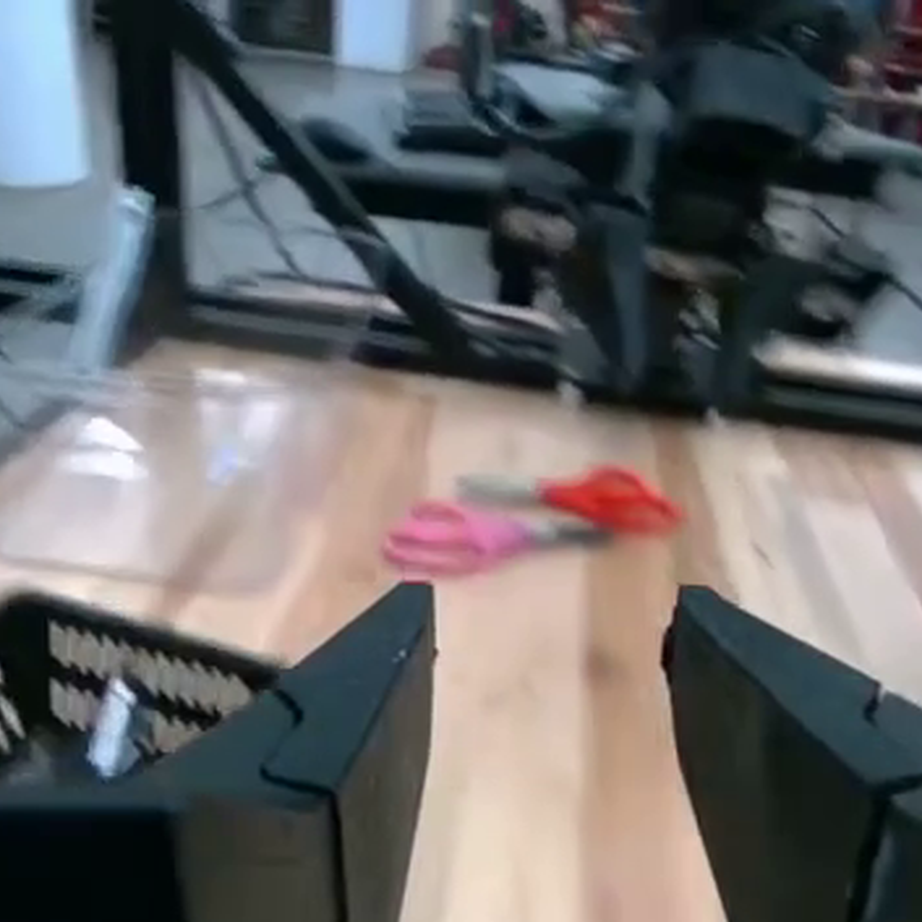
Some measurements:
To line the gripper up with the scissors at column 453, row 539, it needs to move 20 mm to the left.
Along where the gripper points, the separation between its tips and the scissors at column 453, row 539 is 303 mm.
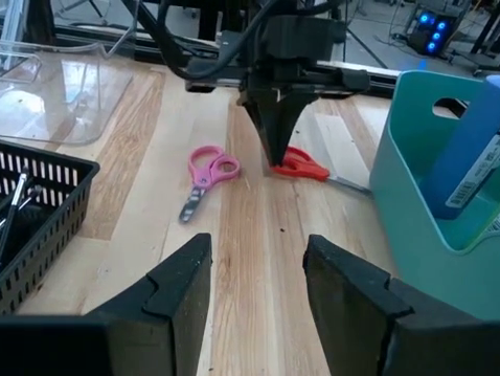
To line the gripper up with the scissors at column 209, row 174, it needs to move 27 mm to the left.
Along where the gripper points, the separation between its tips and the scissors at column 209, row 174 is 239 mm.
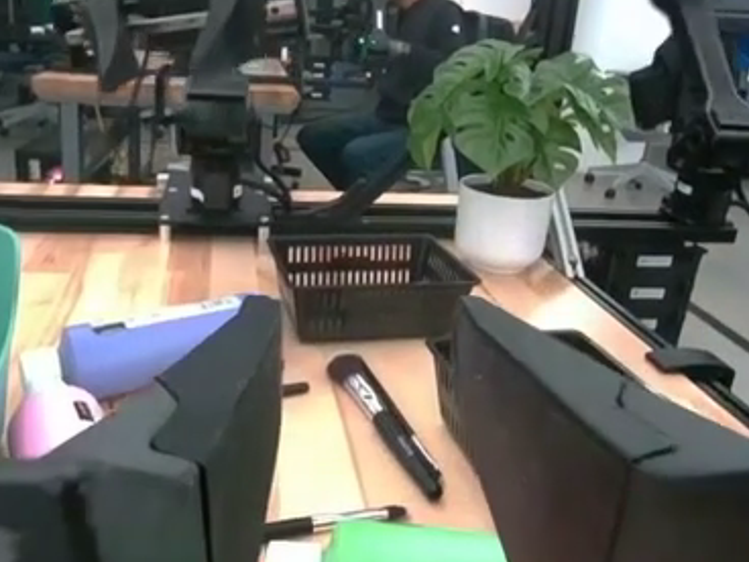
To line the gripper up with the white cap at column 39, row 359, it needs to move 182 mm to the left.
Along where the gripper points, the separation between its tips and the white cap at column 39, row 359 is 251 mm.
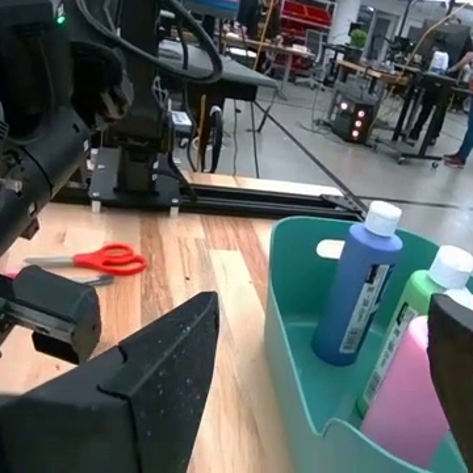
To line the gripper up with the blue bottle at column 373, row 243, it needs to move 70 mm to the right.
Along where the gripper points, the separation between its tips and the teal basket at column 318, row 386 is 223 mm.
